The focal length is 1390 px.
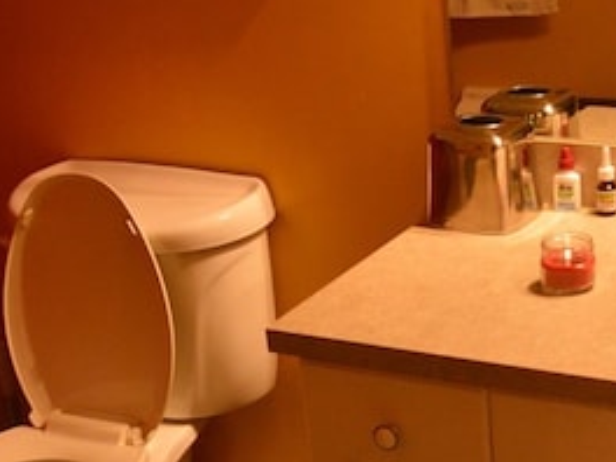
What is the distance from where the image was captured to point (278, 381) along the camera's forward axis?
2412 mm

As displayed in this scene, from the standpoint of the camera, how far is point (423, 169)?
2.15 meters

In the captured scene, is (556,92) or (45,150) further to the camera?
(45,150)

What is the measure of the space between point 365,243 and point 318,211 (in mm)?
96

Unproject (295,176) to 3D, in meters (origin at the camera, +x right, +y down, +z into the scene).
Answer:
(-0.02, -0.09, 2.27)

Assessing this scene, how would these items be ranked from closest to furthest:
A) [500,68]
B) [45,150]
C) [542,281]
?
[542,281] → [500,68] → [45,150]

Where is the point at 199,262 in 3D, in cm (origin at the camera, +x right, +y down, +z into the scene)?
(-17, 5, 219)

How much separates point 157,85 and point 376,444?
0.90m

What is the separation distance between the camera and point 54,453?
2.25 meters

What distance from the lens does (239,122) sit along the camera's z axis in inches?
90.3

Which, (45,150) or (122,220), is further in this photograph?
(45,150)

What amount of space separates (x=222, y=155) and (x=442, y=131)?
50cm

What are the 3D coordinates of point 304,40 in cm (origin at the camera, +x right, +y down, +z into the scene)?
(0, -30, 218)

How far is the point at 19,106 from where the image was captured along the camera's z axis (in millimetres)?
2514

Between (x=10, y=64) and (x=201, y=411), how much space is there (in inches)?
27.8

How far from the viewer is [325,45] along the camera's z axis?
2.17 metres

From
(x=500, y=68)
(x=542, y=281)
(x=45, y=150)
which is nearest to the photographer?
(x=542, y=281)

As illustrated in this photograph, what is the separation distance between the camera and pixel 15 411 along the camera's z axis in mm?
2673

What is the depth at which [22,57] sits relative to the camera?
8.13 feet

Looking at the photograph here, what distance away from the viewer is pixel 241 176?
2.31 m

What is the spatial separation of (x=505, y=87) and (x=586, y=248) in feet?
1.34

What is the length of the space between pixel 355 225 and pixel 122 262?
371 millimetres

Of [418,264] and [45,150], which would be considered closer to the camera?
[418,264]
